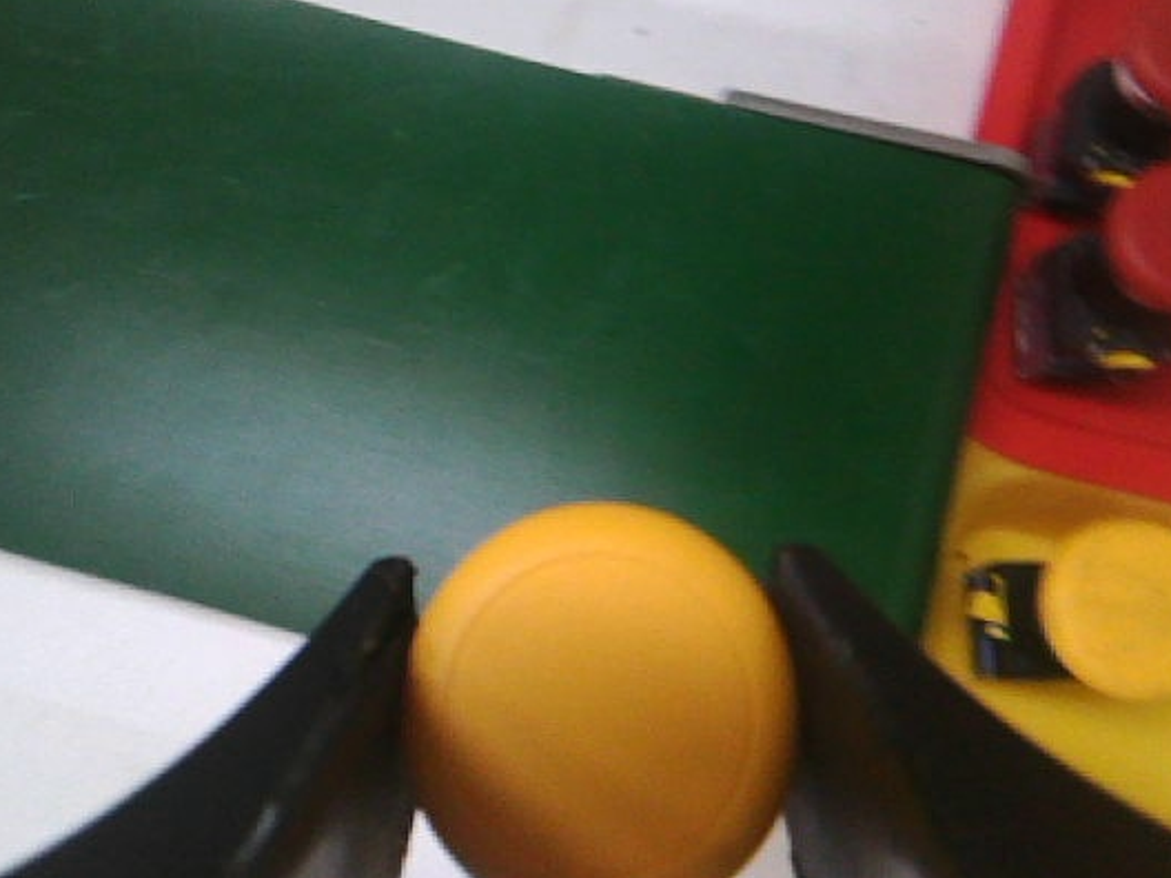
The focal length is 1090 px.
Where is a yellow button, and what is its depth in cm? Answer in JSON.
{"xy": [602, 699], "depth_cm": 10.0}
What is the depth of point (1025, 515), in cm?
28.8
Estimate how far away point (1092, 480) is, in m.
0.28
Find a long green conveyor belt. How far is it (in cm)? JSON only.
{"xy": [276, 293], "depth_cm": 26.0}
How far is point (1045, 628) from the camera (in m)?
0.23
